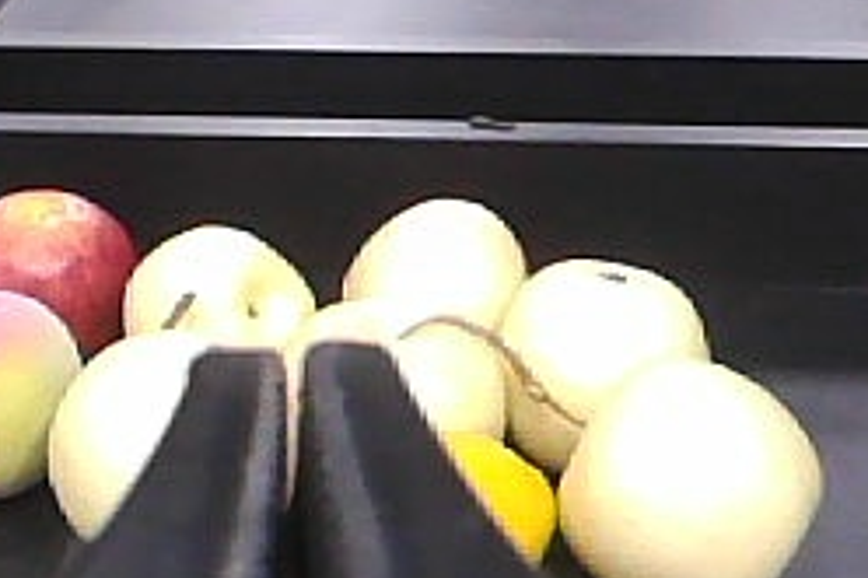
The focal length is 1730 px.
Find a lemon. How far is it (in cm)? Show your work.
Position in the image: (523, 488)
Opposite edges: (471, 431), (548, 539)
Size in the image = √((548 − 471)² + (539 − 431)²) = 133 px
Real size ≈ 4.0 cm
Depth = focal length × real size ÷ size in the image = 1730 × 4.0 ÷ 133 = 52.0 cm
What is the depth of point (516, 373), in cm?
61.2
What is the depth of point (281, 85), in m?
0.89
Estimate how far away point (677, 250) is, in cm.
78.5
